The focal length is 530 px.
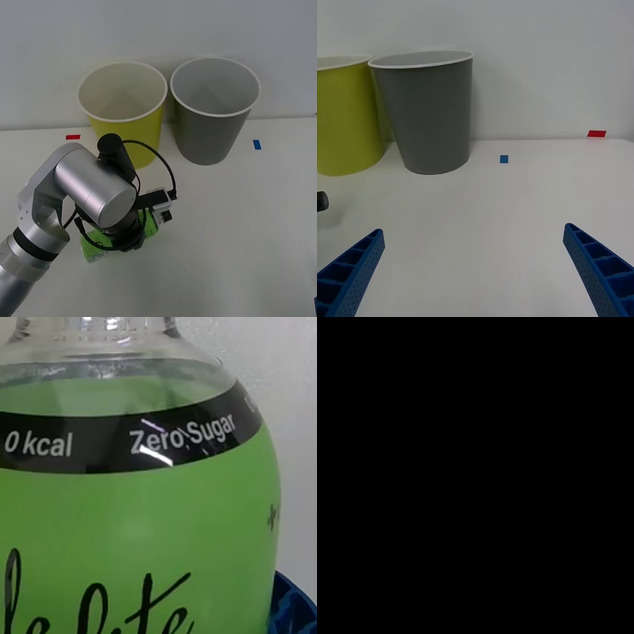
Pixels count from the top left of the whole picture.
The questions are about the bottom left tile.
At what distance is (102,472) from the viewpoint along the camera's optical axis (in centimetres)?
7.9

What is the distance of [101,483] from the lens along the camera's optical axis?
0.259 ft

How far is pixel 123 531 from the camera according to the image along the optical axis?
80 mm

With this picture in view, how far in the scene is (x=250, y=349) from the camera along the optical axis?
14.8cm

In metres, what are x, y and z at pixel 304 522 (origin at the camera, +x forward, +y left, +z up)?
(0.166, -0.043, -0.013)

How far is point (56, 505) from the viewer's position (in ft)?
0.260

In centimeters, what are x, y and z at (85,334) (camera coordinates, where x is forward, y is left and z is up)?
(8.6, 1.2, 2.4)

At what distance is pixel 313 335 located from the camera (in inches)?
5.80

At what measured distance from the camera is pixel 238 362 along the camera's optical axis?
149 mm

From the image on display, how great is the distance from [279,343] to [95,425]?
8.6cm

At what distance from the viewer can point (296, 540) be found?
168 mm

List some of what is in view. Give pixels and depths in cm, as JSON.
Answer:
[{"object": "PET bottle", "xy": [100, 553], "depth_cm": 8.0}]
